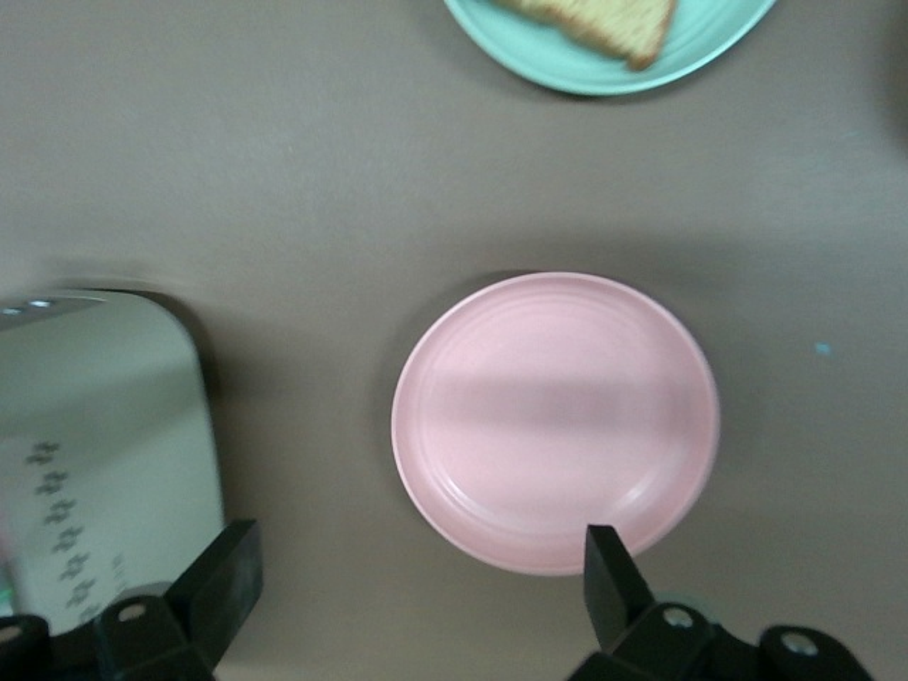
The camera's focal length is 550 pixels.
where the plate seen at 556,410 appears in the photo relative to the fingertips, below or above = above
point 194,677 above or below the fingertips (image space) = below
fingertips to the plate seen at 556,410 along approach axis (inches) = 8
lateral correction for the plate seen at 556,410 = right
